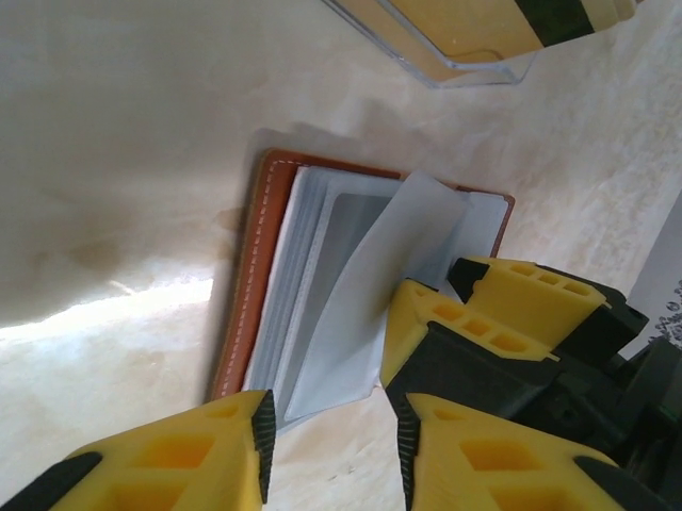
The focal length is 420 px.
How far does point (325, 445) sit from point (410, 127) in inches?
5.99

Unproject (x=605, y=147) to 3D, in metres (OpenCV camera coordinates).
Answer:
(0.187, -0.077, 0.285)

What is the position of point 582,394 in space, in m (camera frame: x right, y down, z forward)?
(0.067, 0.037, 0.112)

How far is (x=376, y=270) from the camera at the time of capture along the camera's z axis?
154 mm

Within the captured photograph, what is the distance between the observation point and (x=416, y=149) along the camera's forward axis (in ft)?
0.517

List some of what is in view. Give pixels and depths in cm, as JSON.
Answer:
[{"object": "yellow card", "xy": [480, 23], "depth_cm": 11.2}]

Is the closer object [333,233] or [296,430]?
[333,233]

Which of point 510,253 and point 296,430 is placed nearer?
point 296,430

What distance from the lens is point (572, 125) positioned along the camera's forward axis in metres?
0.238

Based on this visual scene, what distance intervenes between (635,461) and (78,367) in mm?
148

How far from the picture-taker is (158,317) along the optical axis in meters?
0.116

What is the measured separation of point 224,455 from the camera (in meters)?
0.063

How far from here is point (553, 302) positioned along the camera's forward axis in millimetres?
172

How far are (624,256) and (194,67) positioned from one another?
0.507m

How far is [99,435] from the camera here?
11.9 centimetres

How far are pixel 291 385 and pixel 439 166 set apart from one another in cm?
10.4

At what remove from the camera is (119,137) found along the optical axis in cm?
9.2
